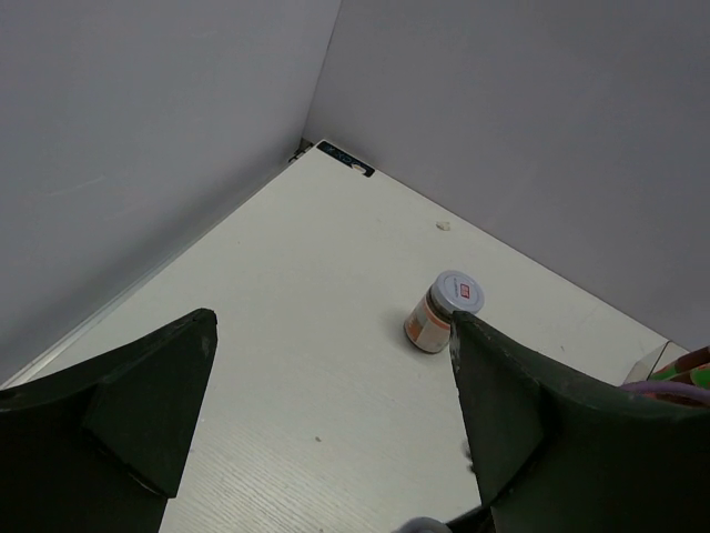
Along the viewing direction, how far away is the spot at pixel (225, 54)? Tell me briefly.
Depth: 46.0 cm.
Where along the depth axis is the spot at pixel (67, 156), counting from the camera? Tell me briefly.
Roughly 34.4 cm from the viewpoint.
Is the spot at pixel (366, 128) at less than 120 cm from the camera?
Yes
